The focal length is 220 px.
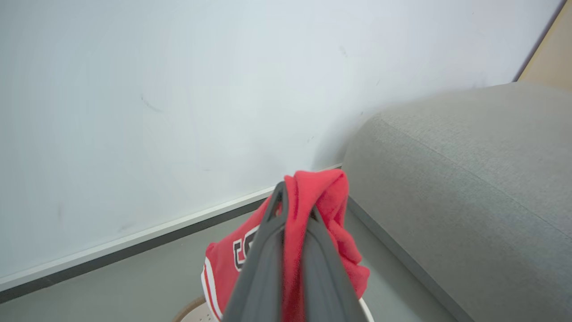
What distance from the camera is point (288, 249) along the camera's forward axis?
0.074m

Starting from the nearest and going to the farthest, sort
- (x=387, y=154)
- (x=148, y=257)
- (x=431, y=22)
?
(x=387, y=154) < (x=148, y=257) < (x=431, y=22)

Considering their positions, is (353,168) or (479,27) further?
(479,27)

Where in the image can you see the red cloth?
[323, 192]

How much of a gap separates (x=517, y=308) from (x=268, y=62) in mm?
613

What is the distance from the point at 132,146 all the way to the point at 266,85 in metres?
0.291

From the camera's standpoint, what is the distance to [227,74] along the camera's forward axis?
41.7 cm

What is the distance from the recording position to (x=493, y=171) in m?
0.360

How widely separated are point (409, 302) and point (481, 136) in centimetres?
40.5

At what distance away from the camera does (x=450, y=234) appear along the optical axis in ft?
1.289

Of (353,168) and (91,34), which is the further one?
(353,168)

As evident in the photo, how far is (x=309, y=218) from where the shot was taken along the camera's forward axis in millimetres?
82

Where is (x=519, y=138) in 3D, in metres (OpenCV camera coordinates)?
(0.452, -0.061, 0.404)

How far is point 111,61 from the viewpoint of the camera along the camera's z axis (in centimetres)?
31.8

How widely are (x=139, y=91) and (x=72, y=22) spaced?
11.6cm

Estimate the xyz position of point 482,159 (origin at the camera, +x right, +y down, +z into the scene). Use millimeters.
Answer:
(349, -18, 378)

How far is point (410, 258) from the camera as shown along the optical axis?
500 millimetres

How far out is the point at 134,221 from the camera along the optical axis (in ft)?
1.647
